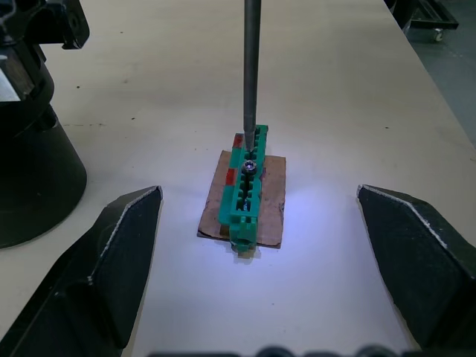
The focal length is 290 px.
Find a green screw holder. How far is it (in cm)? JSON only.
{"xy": [239, 213], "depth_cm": 8.6}
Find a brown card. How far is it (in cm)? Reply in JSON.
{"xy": [271, 207], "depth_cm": 10.4}
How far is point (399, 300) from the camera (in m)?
0.074
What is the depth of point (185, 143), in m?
0.132
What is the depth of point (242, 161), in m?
0.099
